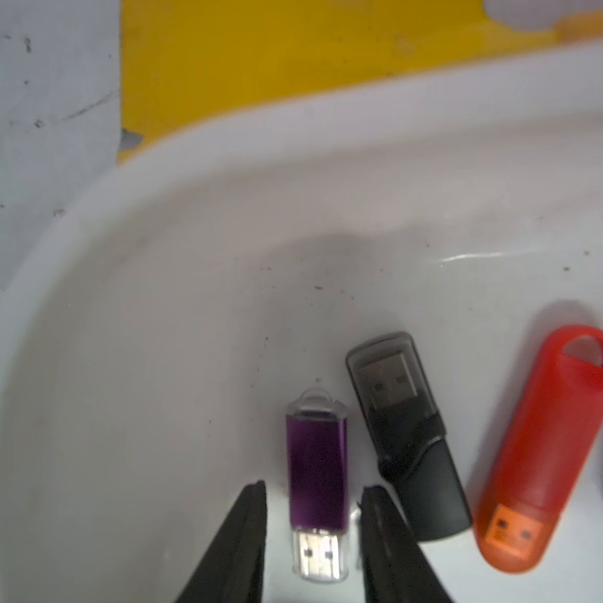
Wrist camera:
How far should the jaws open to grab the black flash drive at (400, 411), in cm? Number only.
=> 1.9
